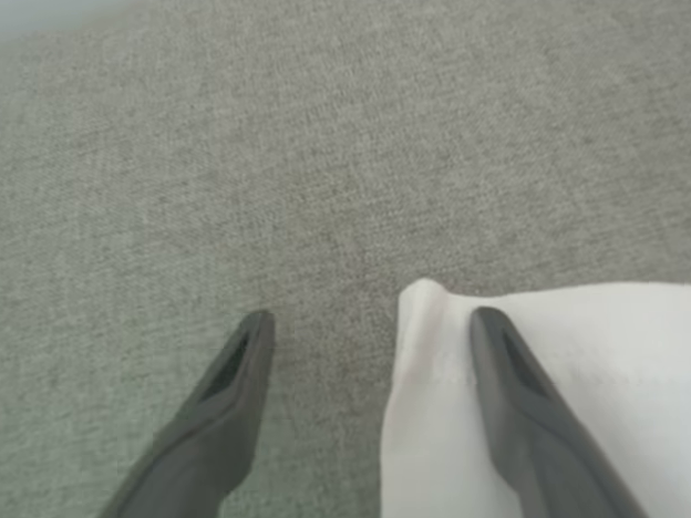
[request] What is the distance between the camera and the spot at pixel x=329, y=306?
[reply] 10.2 cm
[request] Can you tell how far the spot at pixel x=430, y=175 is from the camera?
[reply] 10.8 cm
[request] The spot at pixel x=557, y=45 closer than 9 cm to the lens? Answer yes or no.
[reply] No
